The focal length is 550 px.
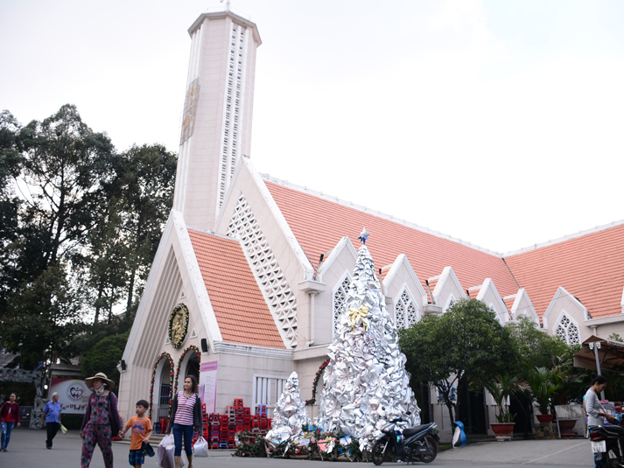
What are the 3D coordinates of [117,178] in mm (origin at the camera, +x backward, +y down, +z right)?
(-42141, -4226, -14884)

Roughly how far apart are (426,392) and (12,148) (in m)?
33.2

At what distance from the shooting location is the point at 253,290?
21.6 m

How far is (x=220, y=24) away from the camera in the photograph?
37.7 m

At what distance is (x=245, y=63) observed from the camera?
3757cm

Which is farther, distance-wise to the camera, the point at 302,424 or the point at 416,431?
the point at 302,424

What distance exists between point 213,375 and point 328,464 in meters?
6.16

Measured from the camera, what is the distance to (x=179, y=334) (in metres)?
19.8

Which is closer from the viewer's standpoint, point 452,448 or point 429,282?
point 452,448

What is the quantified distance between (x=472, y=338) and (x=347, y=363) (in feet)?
15.6

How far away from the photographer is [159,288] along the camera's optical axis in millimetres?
21924

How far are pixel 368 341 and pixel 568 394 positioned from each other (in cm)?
1051

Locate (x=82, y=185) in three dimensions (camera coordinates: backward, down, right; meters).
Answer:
(-41.40, -3.69, -17.24)

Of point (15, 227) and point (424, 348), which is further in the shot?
point (15, 227)

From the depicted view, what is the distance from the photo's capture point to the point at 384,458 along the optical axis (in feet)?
40.7

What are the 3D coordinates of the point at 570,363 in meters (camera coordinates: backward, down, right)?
(-20.94, 5.00, 9.97)

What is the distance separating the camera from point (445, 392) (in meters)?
18.3

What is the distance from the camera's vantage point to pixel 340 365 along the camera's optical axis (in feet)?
49.9

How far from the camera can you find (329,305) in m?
20.2

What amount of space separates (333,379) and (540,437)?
8830 mm

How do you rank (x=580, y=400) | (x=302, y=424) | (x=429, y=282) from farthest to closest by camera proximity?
(x=429, y=282) → (x=580, y=400) → (x=302, y=424)

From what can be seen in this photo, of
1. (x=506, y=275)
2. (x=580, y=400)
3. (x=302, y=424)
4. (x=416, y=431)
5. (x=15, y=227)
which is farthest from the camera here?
(x=15, y=227)

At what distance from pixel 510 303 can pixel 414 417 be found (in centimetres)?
1477
